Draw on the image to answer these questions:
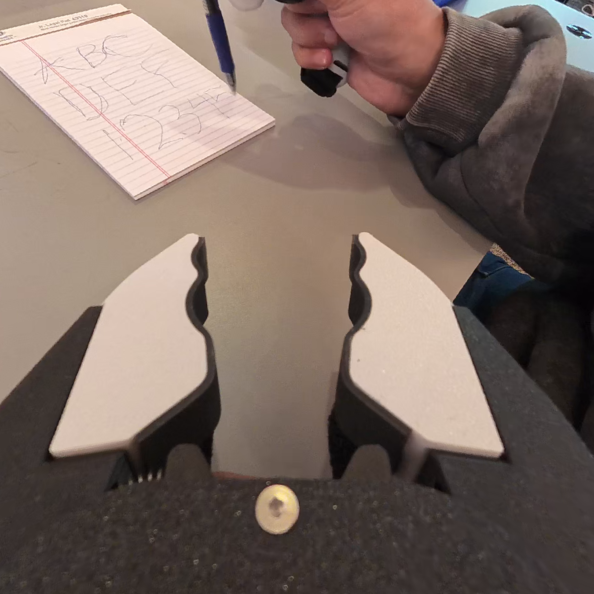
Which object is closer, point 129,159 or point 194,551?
point 194,551

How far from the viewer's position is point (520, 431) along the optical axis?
2.64 inches

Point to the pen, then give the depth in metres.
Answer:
(214, 23), 0.217 metres

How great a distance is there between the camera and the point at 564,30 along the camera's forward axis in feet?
1.523

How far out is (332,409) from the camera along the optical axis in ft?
0.595

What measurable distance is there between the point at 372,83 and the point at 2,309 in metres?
0.264

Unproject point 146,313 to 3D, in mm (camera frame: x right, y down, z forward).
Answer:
(-38, 3, 88)

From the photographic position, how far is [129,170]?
0.717ft

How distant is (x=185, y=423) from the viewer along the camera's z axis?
0.070 meters

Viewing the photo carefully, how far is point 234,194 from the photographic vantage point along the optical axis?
230 mm

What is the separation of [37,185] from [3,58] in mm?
134

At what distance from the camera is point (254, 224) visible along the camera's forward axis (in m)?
0.222

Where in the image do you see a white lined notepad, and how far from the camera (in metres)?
(120, 96), 0.247 metres

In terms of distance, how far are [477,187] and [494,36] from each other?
0.296 ft

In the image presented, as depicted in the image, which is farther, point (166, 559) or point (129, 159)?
point (129, 159)

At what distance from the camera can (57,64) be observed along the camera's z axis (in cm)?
24.9

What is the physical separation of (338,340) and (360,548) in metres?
0.150

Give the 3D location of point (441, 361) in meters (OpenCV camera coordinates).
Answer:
(0.031, 0.013, 0.079)
